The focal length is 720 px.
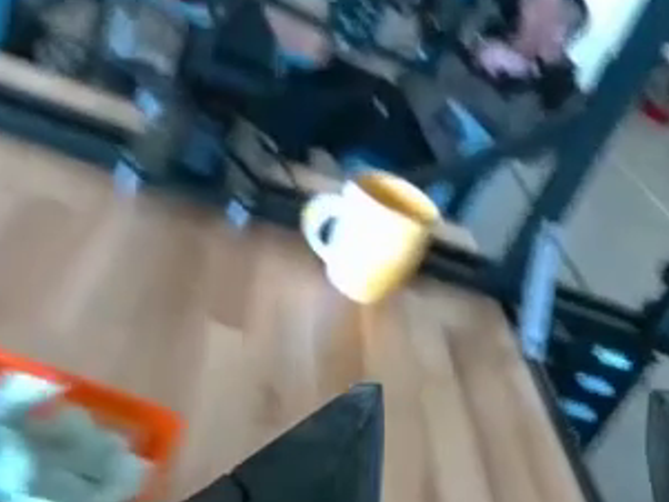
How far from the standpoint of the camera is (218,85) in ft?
2.341

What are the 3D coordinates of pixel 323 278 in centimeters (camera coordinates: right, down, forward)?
(-0.8, 2.7, 70.1)

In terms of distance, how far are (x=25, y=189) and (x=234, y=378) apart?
255mm

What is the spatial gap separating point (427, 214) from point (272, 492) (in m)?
0.622

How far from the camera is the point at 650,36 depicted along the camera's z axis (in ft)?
2.208

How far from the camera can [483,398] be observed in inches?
24.47

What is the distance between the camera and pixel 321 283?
696mm

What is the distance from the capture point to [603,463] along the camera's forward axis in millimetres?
612

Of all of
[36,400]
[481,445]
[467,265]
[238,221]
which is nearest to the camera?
[36,400]

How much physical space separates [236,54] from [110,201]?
0.173 m

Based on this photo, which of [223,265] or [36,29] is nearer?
[223,265]

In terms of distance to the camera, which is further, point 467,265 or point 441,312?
point 467,265

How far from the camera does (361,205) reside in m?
0.661

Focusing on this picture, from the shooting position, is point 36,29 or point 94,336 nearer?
point 94,336

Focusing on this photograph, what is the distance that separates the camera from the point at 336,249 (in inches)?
27.14

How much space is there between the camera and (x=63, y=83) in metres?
0.826

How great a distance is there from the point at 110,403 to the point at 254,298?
24.3cm

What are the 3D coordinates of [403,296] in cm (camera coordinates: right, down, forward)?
(7.2, 4.6, 73.1)

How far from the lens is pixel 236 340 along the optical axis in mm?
567

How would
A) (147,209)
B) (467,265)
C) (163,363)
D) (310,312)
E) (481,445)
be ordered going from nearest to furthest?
(163,363)
(481,445)
(310,312)
(147,209)
(467,265)

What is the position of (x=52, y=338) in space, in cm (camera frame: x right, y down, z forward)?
(-17.8, 5.8, 49.9)

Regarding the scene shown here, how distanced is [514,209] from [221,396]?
436mm

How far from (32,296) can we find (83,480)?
21.4cm
